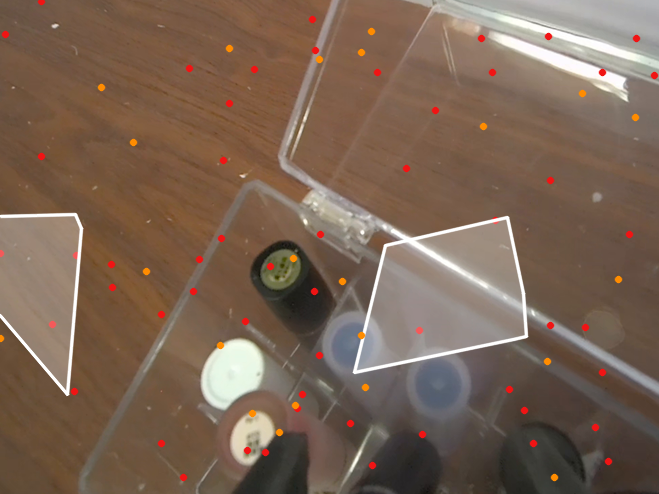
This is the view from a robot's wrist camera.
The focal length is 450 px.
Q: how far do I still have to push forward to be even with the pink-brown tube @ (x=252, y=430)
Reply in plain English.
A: 15 millimetres forward.
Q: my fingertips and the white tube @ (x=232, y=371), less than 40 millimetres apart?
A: nope
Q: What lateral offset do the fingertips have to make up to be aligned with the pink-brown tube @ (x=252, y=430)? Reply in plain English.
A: Roughly 34 millimetres to the left.
